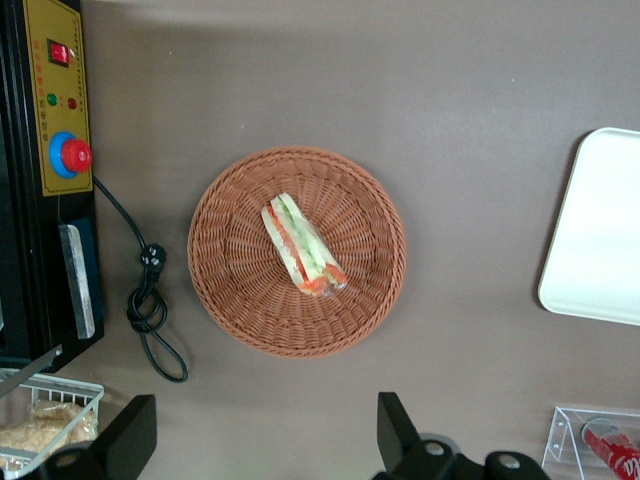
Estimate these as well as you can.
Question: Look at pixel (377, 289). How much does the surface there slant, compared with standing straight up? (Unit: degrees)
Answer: 36

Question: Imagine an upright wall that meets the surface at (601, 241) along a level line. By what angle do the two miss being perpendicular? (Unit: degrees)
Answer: 0

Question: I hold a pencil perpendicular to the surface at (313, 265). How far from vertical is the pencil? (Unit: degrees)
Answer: 24

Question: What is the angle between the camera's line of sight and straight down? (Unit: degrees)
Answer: 10

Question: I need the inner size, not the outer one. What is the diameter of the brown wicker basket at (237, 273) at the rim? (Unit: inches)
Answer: 10.8

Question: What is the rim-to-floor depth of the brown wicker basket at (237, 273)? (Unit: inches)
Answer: 1.7

